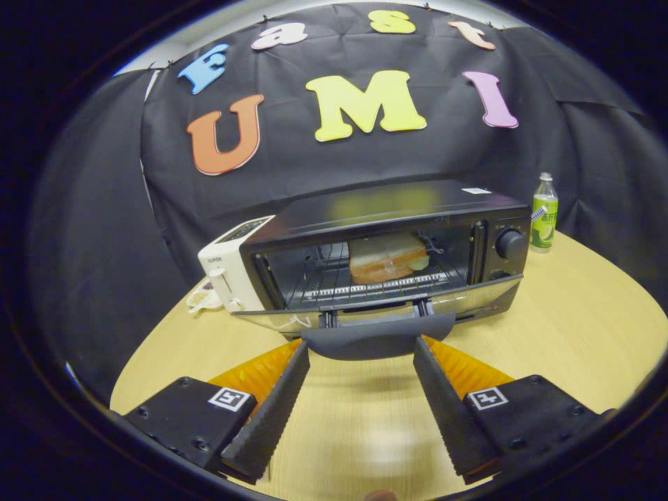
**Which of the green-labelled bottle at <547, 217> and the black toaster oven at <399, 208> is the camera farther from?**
The green-labelled bottle is the farther one.

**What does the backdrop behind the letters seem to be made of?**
It seems to be made of black fabric.

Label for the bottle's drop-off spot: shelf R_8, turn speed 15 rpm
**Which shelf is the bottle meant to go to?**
The bottle is meant to go to shelf R_8.

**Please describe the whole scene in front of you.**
A black toaster oven with its door open sits on a light wood-coloured table, with what looks like a sandwich inside. A white appliance stands to its left and a bottle with a green label to its right. Behind them, a black cloth backdrop carries colourful letters spelling 'Fast UMI', and the gripper's two jaws reach in from below.

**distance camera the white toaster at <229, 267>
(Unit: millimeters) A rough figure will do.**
Somewhere near 347 mm.

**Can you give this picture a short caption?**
Gripper at an open toaster oven

